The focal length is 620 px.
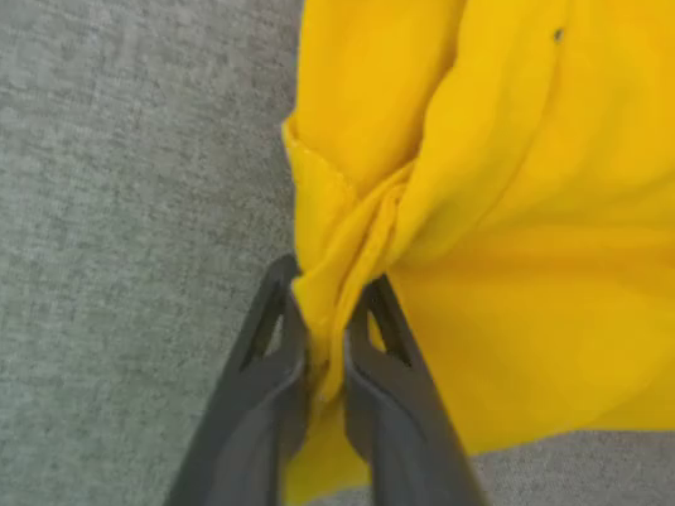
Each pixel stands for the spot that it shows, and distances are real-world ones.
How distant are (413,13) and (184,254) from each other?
59 mm

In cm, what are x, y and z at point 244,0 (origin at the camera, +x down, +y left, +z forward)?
(-4.3, 1.6, 10.3)

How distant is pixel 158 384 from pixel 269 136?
4.8 cm

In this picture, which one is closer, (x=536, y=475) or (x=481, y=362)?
(x=481, y=362)

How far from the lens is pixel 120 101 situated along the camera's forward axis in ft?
0.32

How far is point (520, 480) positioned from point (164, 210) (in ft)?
0.37

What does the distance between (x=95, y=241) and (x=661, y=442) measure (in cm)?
16.6

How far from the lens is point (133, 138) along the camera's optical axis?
3.97 inches

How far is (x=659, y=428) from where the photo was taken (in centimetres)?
16.5

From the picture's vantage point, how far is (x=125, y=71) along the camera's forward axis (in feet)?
0.32

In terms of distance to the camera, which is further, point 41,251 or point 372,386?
point 41,251

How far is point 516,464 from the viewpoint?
15.8 cm

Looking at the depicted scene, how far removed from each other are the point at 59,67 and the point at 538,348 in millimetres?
96

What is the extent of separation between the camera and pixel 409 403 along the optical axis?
7.3 centimetres

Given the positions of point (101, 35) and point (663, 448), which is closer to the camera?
point (101, 35)

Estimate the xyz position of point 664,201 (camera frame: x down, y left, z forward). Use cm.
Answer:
(-1.0, -6.2, 11.6)

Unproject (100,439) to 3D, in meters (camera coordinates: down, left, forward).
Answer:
(0.032, 0.041, 0.112)

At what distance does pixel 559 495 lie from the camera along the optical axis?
169 millimetres

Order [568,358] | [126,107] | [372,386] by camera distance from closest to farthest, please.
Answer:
[372,386], [126,107], [568,358]

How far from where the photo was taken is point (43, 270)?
101 mm

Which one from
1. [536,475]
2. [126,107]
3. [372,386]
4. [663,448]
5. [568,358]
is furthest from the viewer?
[663,448]

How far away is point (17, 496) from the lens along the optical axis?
10.9cm

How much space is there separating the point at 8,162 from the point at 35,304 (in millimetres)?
23
